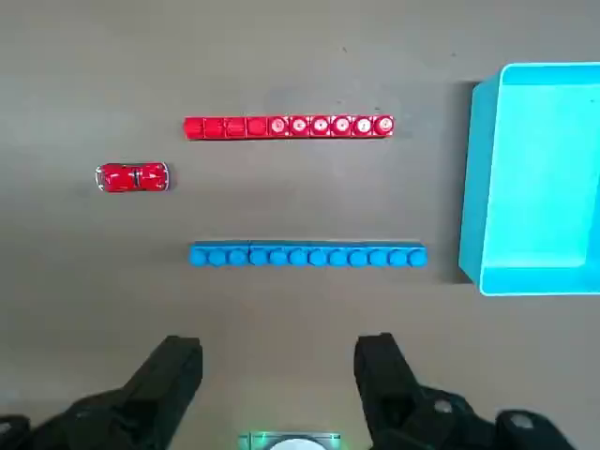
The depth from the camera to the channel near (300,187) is 596 millimeters.
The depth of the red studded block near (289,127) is 528 millimeters.
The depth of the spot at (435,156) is 583 millimeters.
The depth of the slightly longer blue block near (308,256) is 571 millimeters.
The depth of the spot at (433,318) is 645 millimeters.
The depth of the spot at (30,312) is 646 millimeters.
